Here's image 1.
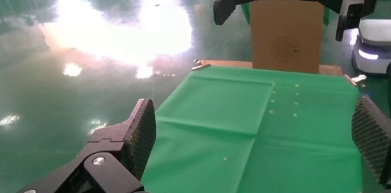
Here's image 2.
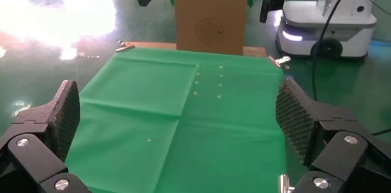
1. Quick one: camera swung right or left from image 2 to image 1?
left
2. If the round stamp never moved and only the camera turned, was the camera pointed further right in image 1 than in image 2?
no
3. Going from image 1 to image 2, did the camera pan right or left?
right
